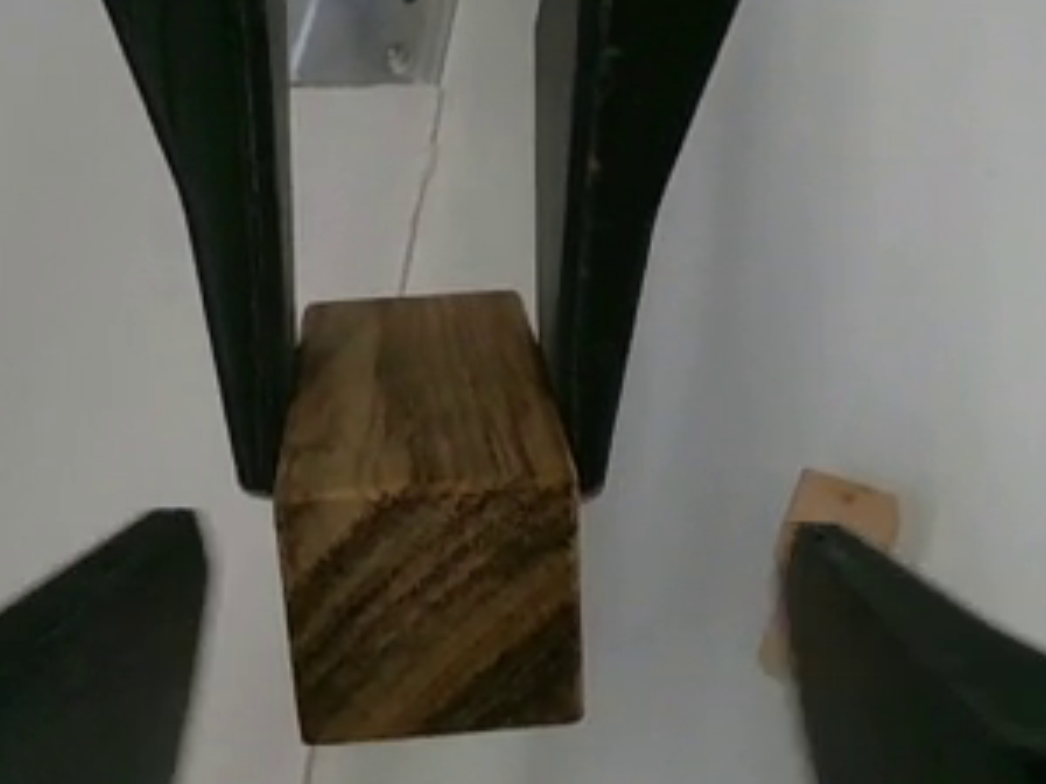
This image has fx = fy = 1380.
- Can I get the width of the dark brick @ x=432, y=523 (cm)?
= 2.9
